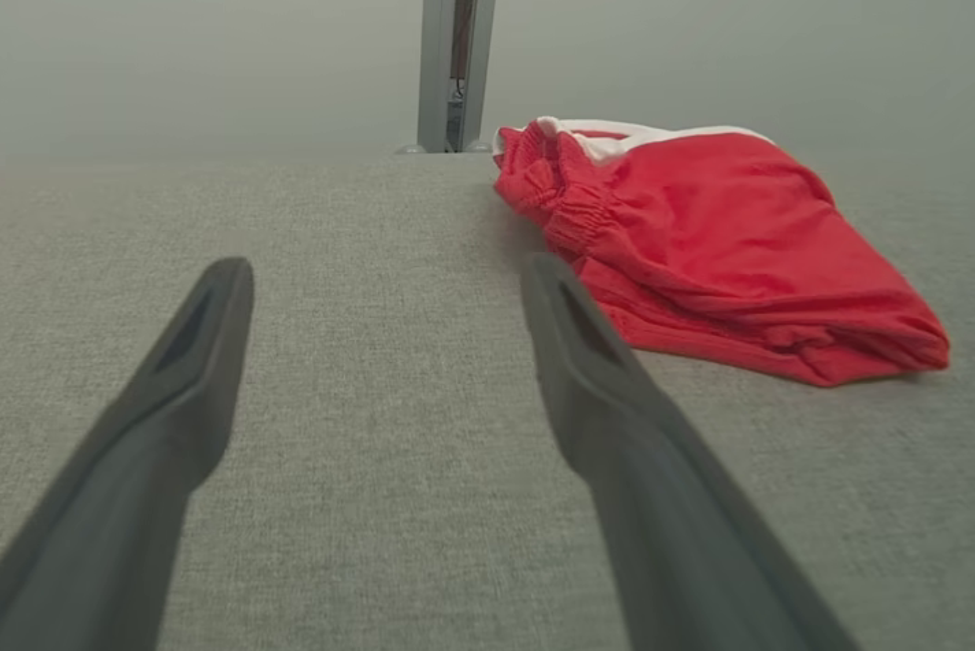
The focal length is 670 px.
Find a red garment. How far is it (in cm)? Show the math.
Location: (719, 256)
Opposite edges: (505, 201), (908, 283)
Span in pixels = √((908 - 505)² + (283 - 201)²) = 411 px
Physical span ≈ 15.4 cm
Distance = focal length · physical span / span in pixels = 670 · 15.4 / 411 = 25.1 cm
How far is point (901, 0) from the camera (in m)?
0.656
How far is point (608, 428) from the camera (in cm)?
7.3
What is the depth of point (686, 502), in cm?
6.3
